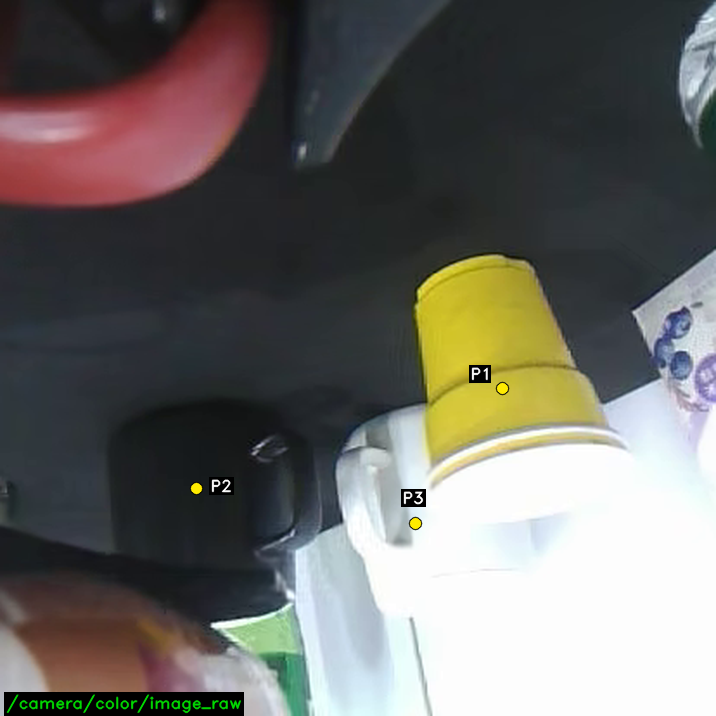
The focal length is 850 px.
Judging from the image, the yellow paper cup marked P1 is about 9.9 centimeters long.
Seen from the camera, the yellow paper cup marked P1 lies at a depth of 28.9 centimeters.
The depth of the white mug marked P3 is 40.8 centimeters.
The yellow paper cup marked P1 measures 5.6 centimeters across.
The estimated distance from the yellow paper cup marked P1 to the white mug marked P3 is 14.0 centimeters.
